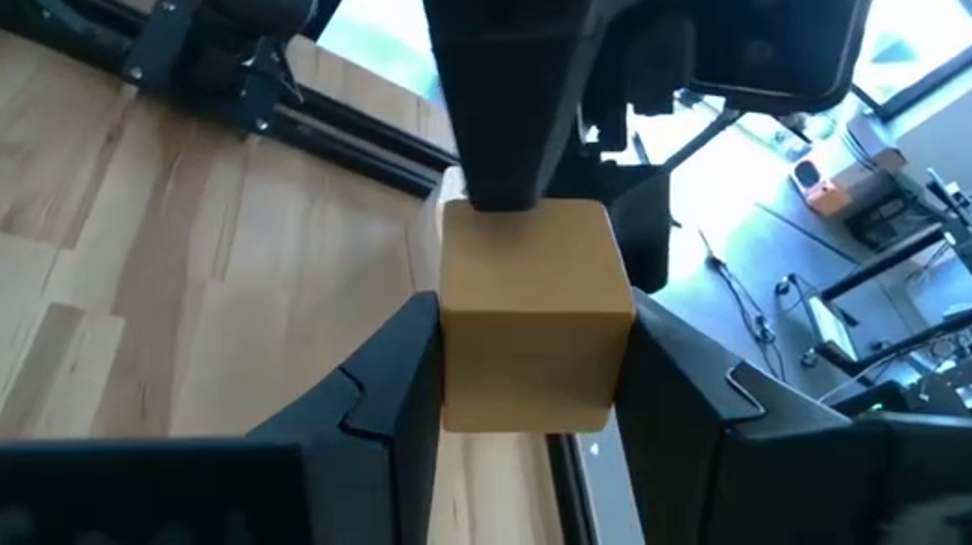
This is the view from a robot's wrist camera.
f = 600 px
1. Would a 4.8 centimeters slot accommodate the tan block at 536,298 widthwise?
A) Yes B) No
A) Yes
